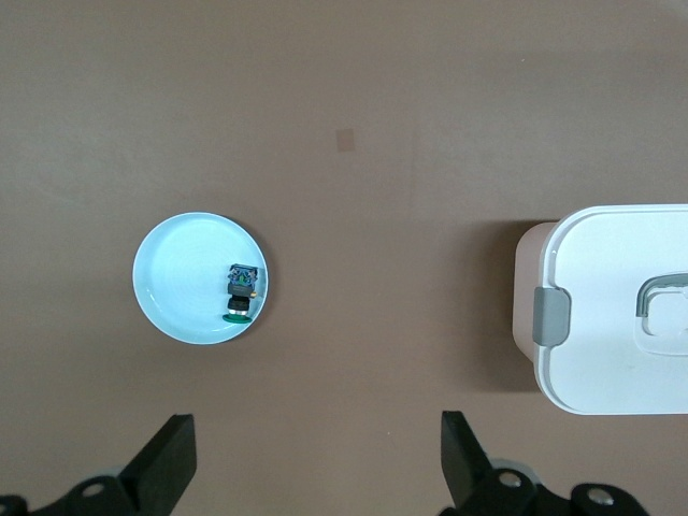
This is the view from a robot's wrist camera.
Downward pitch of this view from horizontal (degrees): 83
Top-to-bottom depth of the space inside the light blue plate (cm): 1.5
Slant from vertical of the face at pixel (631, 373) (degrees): 89
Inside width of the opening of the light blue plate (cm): 17.2
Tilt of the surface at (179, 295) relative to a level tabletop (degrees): 2
